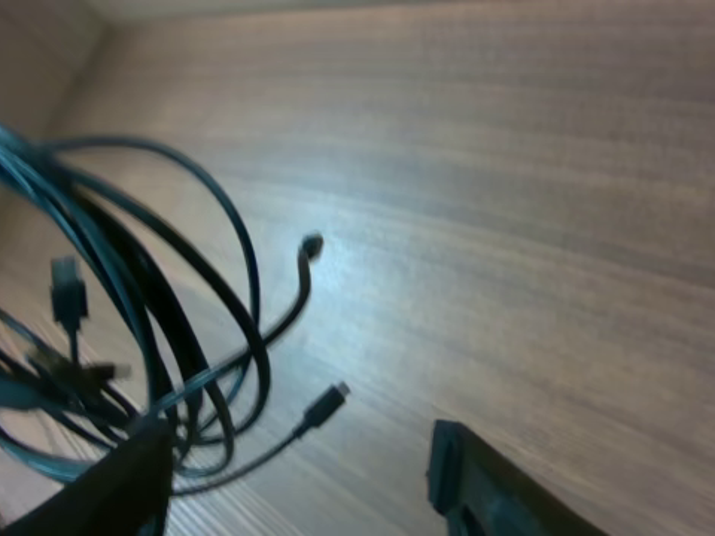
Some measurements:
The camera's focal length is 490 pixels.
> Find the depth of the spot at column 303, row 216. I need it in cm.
49.2
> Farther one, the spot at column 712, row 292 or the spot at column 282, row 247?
spot at column 282, row 247
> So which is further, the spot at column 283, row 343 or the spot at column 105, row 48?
spot at column 105, row 48
